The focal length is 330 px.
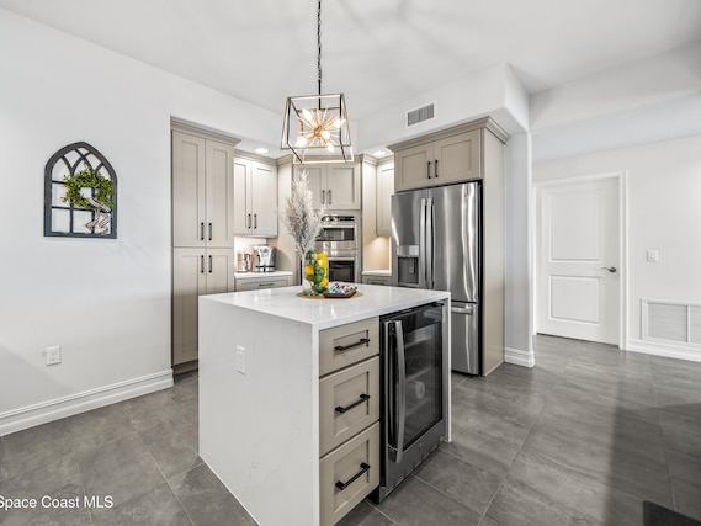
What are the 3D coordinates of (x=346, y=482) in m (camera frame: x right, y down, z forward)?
(-0.02, 0.90, 1.34)

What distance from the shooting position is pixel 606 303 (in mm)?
4140

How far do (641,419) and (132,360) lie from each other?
3830 mm

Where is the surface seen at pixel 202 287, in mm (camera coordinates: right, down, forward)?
(-1493, 247, 3252)

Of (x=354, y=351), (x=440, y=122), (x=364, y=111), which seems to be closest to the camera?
(x=354, y=351)

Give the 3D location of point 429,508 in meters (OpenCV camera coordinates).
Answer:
(0.36, 1.12, 1.51)

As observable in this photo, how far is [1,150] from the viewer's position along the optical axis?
205 cm

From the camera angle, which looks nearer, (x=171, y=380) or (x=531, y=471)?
(x=531, y=471)

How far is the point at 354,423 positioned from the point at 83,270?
2328mm

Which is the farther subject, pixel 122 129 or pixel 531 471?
pixel 122 129

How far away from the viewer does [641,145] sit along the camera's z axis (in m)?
3.85

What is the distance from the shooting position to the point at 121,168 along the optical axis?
2.57m

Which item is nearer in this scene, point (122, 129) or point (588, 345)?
point (122, 129)

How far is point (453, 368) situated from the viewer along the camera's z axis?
3.27 m

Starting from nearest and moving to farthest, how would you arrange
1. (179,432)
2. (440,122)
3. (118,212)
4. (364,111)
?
(179,432)
(118,212)
(440,122)
(364,111)

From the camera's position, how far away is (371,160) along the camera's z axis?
4.27m

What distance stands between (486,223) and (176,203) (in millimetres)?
2922

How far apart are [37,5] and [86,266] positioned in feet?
5.68

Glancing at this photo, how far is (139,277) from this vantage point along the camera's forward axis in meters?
2.68

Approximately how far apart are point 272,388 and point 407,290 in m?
1.13

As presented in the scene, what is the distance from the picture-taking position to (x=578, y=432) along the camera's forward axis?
84.9 inches

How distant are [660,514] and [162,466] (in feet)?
7.94

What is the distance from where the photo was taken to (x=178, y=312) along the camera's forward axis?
3.06 meters
